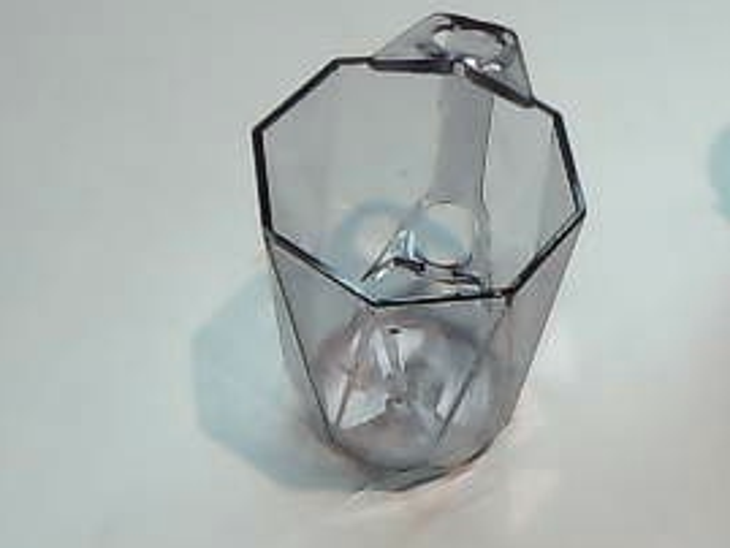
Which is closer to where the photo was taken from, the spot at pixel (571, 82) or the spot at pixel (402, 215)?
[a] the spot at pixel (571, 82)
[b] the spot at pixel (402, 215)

b

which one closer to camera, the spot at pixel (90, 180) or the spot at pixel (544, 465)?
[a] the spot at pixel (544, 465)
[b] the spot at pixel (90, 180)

a

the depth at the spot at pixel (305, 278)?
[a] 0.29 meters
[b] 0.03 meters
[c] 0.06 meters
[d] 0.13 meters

a

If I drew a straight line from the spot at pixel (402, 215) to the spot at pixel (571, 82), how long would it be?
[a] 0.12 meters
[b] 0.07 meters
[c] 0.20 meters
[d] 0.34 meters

a

